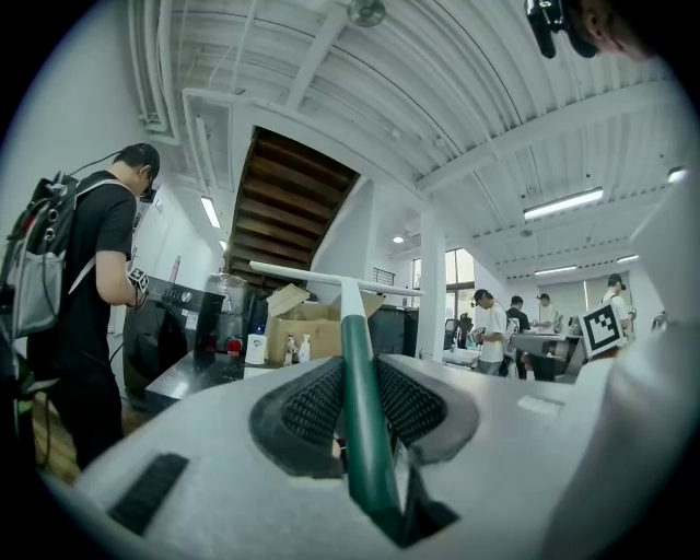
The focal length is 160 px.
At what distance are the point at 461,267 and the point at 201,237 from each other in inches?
328.63

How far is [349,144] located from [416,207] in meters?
1.162

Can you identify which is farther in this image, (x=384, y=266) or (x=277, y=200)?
(x=384, y=266)

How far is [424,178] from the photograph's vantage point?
1761 mm

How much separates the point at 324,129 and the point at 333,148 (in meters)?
0.198

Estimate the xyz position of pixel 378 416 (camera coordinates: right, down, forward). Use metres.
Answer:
(0.014, 0.080, 0.078)

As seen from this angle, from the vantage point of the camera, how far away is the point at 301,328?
895 mm

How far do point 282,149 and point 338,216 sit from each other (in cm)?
121.4

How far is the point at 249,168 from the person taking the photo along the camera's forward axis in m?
1.467

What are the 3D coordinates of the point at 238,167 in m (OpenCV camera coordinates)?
(-1.400, -1.336, 1.543)

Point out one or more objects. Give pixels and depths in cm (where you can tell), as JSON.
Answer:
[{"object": "dark green handle", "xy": [359, 383], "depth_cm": 9.2}, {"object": "long white blade", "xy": [327, 278]}]

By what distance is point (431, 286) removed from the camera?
1792 mm

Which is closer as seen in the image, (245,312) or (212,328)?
(212,328)

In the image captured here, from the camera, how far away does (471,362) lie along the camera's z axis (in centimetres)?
158.1

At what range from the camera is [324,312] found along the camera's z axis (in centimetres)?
152.4

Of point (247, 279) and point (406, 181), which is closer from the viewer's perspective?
point (406, 181)

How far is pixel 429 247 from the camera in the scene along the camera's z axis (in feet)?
6.348

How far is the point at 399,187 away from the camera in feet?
5.659
